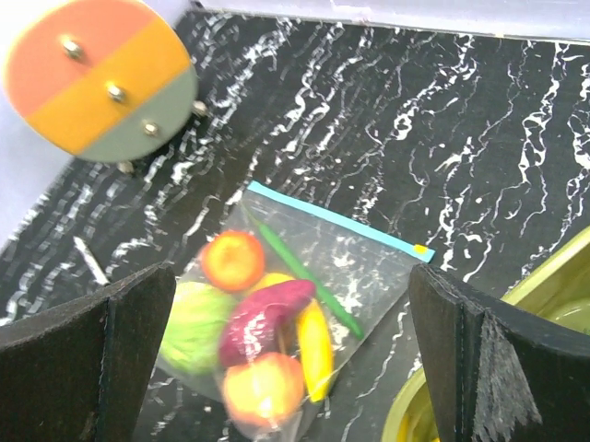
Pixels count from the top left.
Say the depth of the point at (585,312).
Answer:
It's about 13.5 in away.
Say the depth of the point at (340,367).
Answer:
It's about 16.5 in away.
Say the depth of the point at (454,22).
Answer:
It's about 22.8 in away.
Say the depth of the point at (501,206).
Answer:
It's about 17.3 in away.
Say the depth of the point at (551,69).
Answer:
It's about 19.4 in away.
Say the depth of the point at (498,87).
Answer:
It's about 20.0 in away.
